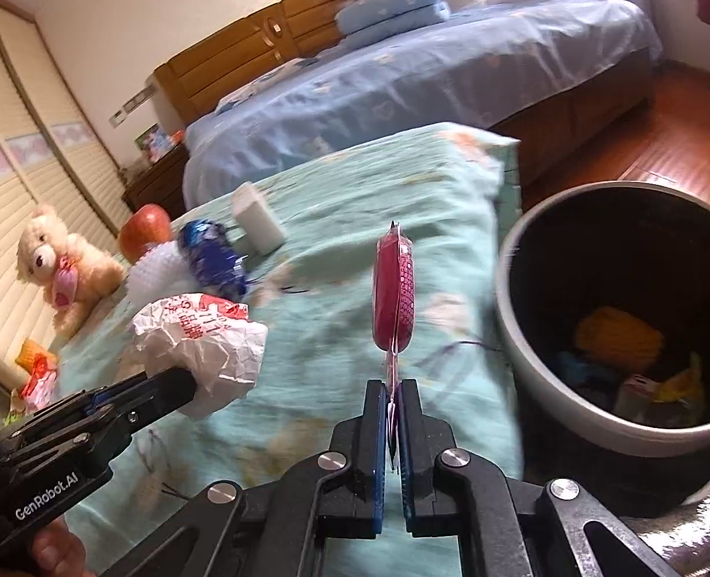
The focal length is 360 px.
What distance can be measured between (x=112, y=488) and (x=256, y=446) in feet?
0.504

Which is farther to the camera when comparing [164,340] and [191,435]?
[191,435]

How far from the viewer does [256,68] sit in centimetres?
211.5

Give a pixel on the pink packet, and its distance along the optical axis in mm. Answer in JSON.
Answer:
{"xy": [395, 299], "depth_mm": 126}

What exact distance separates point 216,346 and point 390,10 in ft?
5.867

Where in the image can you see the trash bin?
[639, 422]

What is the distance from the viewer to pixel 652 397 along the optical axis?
0.205 meters

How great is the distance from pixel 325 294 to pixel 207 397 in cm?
10.7

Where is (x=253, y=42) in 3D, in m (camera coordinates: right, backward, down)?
(-0.765, -2.026, -1.750)

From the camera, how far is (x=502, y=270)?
0.202m

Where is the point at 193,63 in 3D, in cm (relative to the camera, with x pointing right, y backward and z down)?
(-115.9, -192.8, -155.4)

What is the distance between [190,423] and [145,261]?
188 mm

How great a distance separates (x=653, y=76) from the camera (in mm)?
933

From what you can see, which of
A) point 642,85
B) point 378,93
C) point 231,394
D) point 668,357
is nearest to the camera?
point 231,394

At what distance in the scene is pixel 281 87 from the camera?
4.759 feet

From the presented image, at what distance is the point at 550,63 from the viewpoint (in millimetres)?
690

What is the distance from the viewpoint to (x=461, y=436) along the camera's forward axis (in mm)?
136

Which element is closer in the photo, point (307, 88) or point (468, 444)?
point (468, 444)

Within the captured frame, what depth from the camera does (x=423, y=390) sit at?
15.1cm
